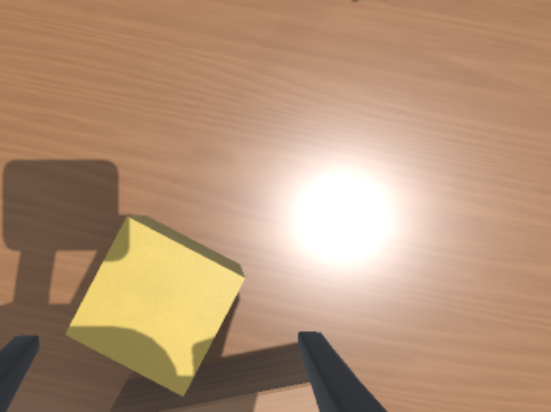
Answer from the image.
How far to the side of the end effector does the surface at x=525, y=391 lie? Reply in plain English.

Should be 6.3 in right.

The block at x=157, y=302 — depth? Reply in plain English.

7.4 in or so.

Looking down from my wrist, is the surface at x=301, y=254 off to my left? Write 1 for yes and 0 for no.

0

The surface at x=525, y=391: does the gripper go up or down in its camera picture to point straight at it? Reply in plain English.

Down, in the image.

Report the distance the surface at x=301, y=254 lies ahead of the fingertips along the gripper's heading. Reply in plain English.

Something like 3.3 in.

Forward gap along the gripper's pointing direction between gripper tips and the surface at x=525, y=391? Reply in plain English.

Approximately 2.6 in.

